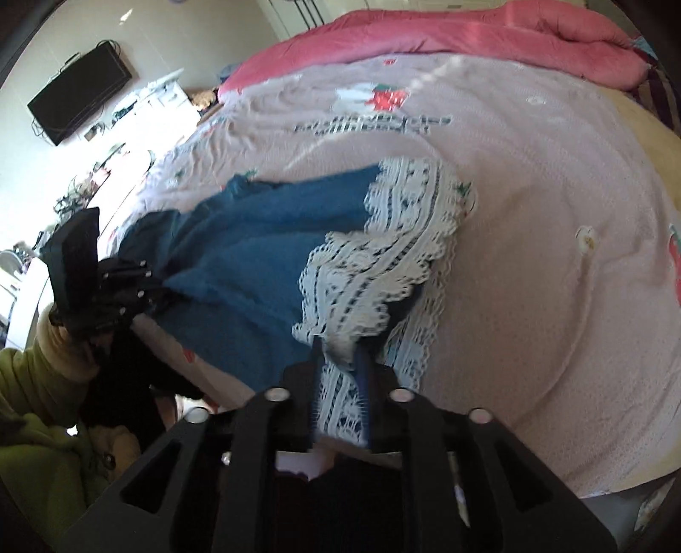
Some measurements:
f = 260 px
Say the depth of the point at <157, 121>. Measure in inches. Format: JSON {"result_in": 47.3}
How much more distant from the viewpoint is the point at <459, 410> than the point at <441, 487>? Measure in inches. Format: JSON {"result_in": 3.3}
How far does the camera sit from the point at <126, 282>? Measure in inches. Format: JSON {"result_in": 8.3}
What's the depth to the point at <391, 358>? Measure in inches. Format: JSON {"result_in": 6.0}
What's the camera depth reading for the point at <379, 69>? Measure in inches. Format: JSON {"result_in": 17.1}
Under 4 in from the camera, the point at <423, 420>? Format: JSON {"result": true}
